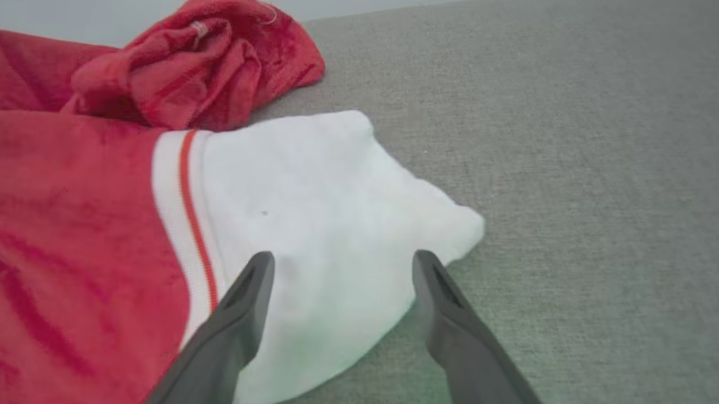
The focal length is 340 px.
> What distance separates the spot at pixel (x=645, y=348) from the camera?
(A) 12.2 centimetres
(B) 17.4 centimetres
A
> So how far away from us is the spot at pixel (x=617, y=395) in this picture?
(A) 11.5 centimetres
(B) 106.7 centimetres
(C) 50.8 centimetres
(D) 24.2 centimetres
A
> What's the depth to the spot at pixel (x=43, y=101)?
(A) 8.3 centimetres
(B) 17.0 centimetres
B
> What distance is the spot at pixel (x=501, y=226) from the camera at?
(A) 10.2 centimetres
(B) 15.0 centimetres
B
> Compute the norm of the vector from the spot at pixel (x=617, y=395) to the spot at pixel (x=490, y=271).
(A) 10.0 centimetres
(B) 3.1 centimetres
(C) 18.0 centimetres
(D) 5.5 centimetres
D
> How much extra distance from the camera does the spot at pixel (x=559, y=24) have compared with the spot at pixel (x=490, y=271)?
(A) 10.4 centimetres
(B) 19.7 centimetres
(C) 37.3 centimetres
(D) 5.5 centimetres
A
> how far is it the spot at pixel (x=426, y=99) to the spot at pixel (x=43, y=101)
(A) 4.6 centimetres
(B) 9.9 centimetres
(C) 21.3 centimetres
C
